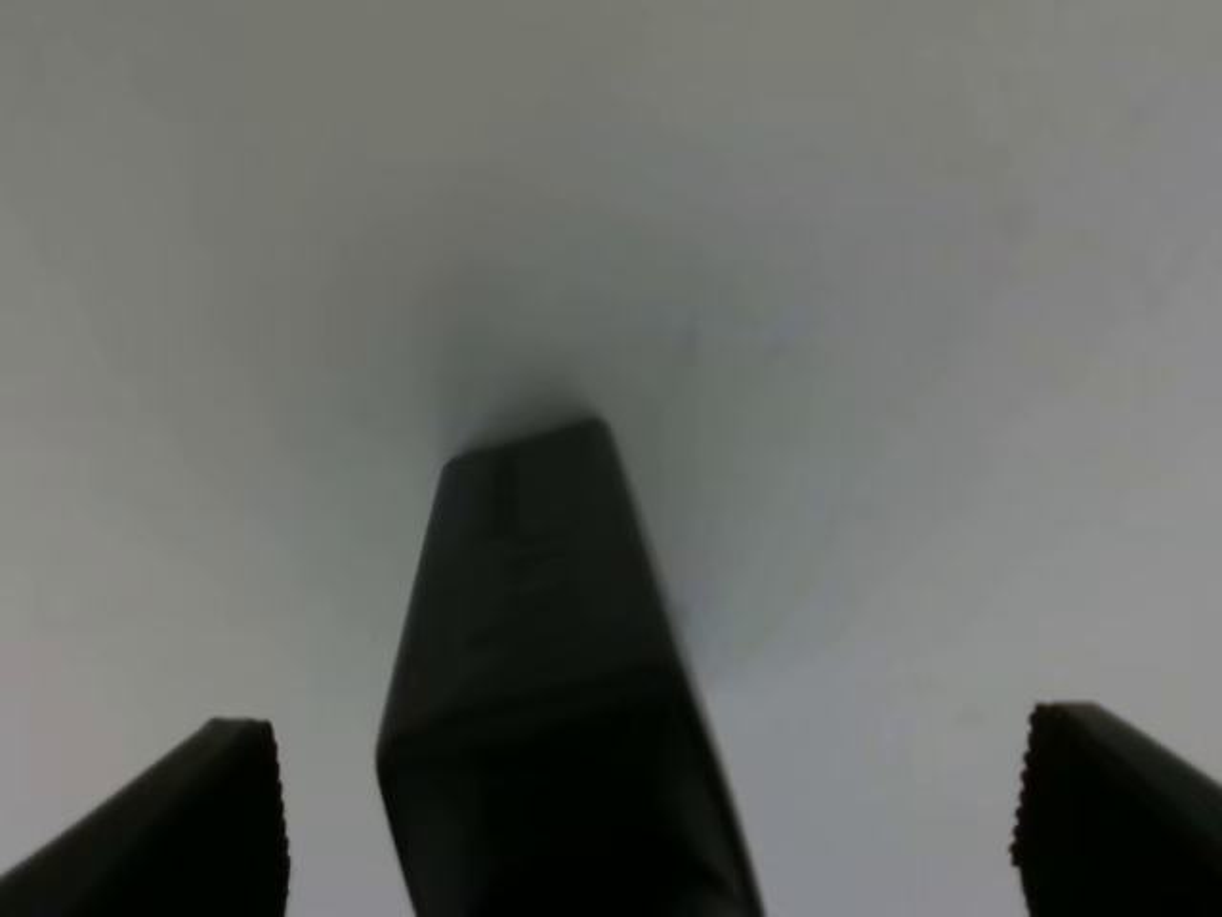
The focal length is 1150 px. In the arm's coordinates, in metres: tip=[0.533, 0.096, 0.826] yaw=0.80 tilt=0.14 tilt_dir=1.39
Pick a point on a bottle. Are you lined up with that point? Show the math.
Bottle: pixel (545, 671)
Going straight down, the gripper lands at: (652, 746)
Gap right in the picture ~ -0.011 m
Gap up in the picture ~ 0.005 m
Picture right, in the arm's axes = (cos(yaw), sin(yaw)) = (cos(0.80), sin(0.80)) = (0.697, 0.717)
Picture up, in the arm's axes = (-sin(yaw), cos(yaw)) = (-0.717, 0.697)
Move = gap right * picture right + gap up * picture up = -0.011 * (0.697, 0.717) + 0.005 * (-0.717, 0.697) = (-0.011, -0.004) m
Goal = tip + move = (0.533, 0.096) + (-0.011, -0.004) = (0.522, 0.092) m
Distance to move = sqrt((-0.011)**2 + (-0.004)**2) = 0.012 m
Lined up (within 0.02 m)? 0.012 < 0.02, so yes
